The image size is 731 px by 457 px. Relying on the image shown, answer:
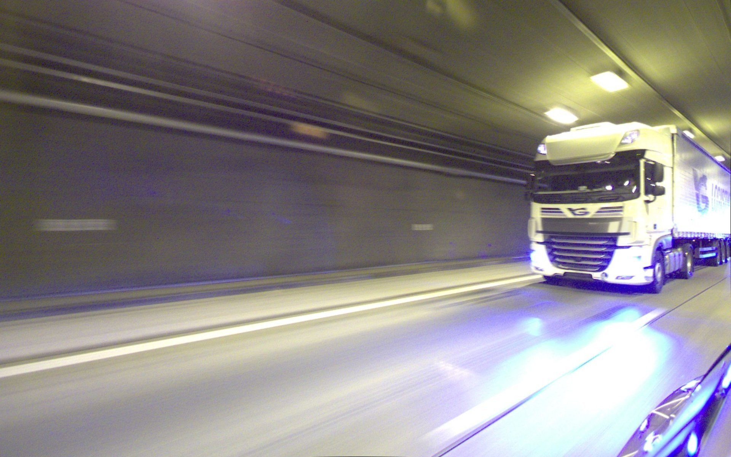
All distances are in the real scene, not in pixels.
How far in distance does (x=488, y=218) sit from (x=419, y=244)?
4.68m

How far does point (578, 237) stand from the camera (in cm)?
900

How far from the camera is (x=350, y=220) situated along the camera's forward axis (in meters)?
11.6

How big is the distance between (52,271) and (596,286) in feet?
38.4

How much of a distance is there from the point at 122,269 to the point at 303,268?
432cm

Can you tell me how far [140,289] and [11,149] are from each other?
3253 mm

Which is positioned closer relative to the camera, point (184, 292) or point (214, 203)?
point (184, 292)

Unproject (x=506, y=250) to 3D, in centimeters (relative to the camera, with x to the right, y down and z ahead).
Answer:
(677, 118, 1748)

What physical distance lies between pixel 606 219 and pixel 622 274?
1.21 m

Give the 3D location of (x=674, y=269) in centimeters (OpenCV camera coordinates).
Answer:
(797, 112, 959)

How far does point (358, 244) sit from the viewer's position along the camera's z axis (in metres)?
11.8

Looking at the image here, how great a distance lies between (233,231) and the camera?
30.3ft

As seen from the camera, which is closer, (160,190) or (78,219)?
(78,219)

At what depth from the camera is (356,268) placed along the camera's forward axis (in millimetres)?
11719

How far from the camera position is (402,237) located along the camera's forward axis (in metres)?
13.2

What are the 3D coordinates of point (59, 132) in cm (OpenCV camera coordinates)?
(-568, -166, 714)

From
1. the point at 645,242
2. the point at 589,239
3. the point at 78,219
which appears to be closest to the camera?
the point at 78,219

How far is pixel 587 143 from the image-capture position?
886 cm

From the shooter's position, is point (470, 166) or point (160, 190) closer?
point (160, 190)

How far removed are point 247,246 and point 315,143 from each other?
331cm

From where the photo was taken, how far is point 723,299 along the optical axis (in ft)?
25.3

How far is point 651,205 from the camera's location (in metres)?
8.19

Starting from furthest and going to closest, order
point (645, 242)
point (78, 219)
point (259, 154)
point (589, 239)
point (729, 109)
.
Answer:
point (729, 109) → point (259, 154) → point (589, 239) → point (645, 242) → point (78, 219)
